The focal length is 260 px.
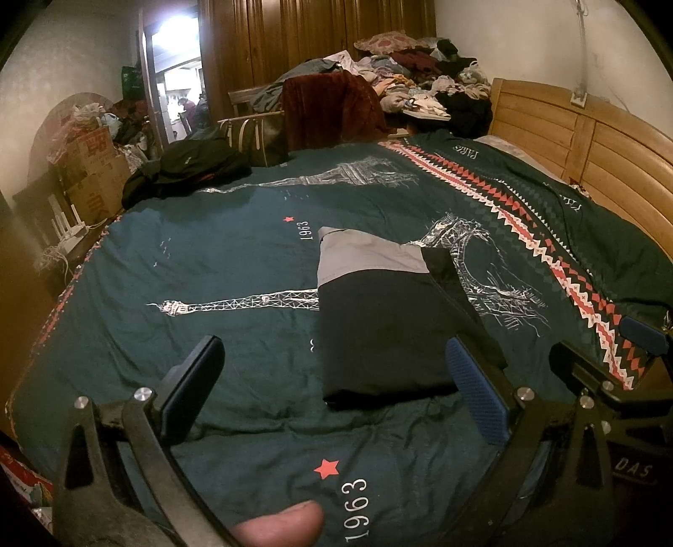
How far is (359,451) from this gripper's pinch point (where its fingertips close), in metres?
0.224

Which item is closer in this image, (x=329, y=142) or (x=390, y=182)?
(x=390, y=182)

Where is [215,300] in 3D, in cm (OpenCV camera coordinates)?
(-22.1, 5.7, 45.1)

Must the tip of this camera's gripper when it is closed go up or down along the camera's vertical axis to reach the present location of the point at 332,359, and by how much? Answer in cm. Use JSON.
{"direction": "down", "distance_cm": 8.5}

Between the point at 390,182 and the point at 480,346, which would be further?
the point at 390,182

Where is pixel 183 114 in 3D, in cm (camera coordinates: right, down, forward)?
(-143.7, -149.3, 185.5)

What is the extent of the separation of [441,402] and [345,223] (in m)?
0.464

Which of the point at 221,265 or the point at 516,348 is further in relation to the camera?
the point at 221,265

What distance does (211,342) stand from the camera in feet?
0.320

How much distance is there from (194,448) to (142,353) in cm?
19.9

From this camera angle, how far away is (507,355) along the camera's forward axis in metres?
0.326

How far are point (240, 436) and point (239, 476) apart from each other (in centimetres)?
5.7

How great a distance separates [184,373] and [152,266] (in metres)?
0.580

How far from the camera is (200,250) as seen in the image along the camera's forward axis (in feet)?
1.871

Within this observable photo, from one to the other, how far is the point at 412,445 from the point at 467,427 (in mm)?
78

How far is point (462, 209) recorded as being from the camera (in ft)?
2.076

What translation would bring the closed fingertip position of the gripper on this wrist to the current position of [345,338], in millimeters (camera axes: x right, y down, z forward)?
(17, 62, 224)

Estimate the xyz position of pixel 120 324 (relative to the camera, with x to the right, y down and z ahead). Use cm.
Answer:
(-42.2, 10.9, 37.8)

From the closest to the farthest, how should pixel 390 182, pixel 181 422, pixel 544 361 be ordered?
pixel 181 422, pixel 544 361, pixel 390 182

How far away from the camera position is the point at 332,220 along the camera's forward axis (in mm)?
651

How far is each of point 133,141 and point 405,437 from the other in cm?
236.8

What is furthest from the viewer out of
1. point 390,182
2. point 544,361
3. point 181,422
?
point 390,182

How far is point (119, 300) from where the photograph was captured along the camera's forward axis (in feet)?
1.389

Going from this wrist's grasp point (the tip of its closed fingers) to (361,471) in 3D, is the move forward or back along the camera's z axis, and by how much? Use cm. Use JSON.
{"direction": "forward", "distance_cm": 10.2}

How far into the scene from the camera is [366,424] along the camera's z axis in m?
0.283

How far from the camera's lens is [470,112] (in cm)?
110.6

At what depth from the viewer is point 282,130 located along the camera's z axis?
3.275 ft
